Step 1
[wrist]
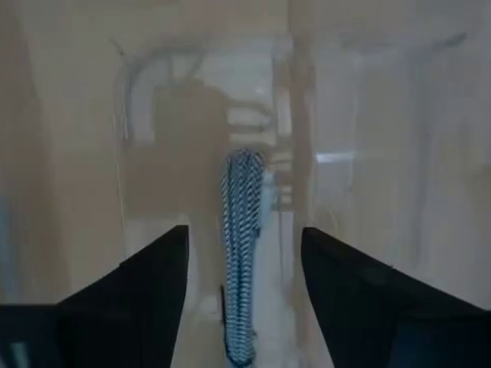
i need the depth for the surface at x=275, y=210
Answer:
Roughly 6.4 in
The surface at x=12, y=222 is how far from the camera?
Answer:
Roughly 5.6 in
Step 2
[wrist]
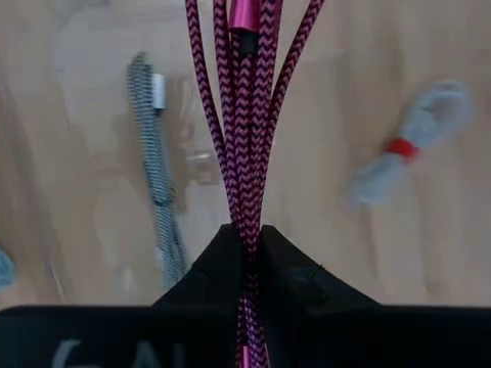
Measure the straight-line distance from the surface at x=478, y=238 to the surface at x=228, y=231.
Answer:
Roughly 13.2 in
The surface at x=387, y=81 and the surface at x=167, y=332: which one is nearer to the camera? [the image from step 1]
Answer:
The surface at x=167, y=332
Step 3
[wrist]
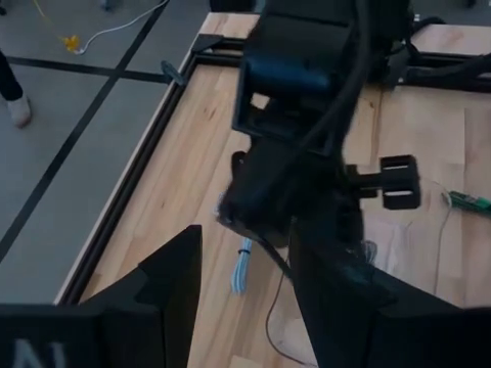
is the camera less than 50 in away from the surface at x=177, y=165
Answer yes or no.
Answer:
Yes
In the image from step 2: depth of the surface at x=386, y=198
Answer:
Roughly 11.8 in
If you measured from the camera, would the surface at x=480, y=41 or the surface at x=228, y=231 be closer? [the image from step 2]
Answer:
The surface at x=228, y=231
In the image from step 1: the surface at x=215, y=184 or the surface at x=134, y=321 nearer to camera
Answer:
The surface at x=134, y=321
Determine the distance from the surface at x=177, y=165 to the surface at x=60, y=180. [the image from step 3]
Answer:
Roughly 54.7 in
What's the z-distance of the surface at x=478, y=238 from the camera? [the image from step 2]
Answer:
Roughly 13.3 in
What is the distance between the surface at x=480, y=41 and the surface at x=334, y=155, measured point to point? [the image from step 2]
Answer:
Roughly 6.6 in
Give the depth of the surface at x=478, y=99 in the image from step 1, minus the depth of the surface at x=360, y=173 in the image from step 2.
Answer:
-4.6 in
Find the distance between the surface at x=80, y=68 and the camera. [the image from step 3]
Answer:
Roughly 86.2 in
